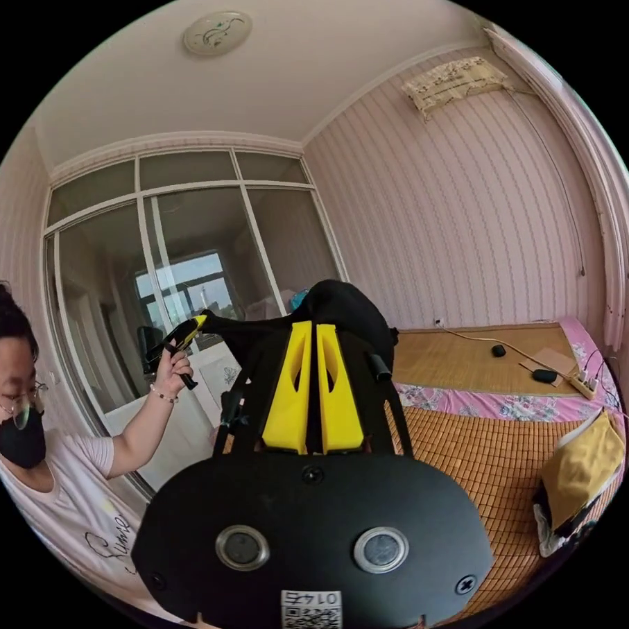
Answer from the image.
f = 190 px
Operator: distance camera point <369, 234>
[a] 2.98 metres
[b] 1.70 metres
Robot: [b] 1.70 metres
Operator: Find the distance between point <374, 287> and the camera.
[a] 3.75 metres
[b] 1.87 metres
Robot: [b] 1.87 metres
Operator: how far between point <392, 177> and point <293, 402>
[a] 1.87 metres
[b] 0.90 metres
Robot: [a] 1.87 metres
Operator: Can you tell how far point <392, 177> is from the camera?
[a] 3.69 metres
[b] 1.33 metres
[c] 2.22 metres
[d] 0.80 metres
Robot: [b] 1.33 metres
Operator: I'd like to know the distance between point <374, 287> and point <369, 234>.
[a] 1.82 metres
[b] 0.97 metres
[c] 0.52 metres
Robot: [c] 0.52 metres
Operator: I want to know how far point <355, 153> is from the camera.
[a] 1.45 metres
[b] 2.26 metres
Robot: [a] 1.45 metres
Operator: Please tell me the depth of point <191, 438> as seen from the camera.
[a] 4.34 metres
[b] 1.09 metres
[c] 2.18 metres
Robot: [b] 1.09 metres
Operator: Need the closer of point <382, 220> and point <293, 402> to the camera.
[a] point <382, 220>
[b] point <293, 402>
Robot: [b] point <293, 402>
